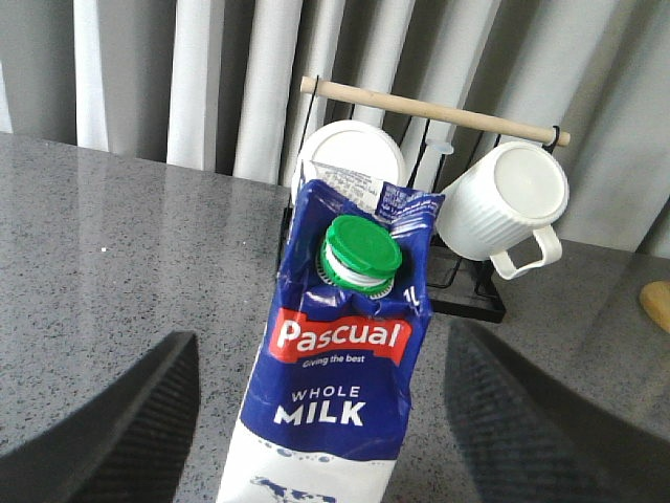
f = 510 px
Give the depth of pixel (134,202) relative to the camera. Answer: approximately 546 mm
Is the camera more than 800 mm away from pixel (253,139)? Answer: no
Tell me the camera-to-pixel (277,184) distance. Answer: approximately 660 mm
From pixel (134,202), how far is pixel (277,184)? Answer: approximately 182 mm
